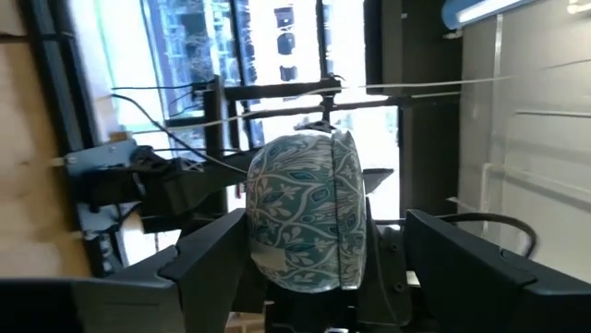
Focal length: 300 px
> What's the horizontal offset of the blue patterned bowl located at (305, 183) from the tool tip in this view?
I'd say 0.8 cm to the left.
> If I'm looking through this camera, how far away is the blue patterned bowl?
9.5 cm from the camera.
